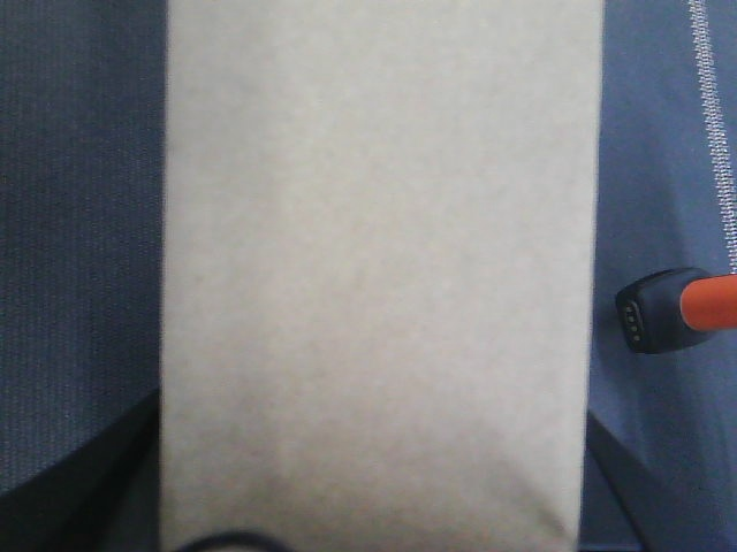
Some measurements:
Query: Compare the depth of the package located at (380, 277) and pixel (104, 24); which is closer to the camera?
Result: The package located at (380, 277)
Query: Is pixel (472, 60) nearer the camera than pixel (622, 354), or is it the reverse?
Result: Pixel (472, 60)
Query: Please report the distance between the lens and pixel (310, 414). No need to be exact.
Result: 3 inches
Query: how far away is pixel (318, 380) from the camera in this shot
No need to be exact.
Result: 3 inches
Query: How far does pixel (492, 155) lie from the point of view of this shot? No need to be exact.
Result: 3 inches
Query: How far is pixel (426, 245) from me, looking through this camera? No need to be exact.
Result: 3 inches
